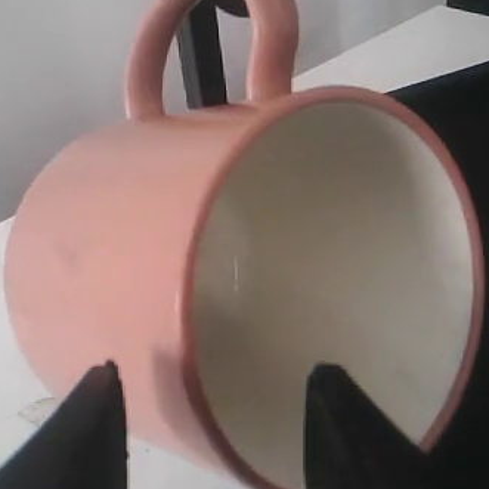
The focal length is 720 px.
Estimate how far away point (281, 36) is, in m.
0.156
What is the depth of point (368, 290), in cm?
18.5
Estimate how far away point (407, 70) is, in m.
0.762
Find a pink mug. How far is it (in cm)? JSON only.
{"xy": [365, 271], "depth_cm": 18.5}
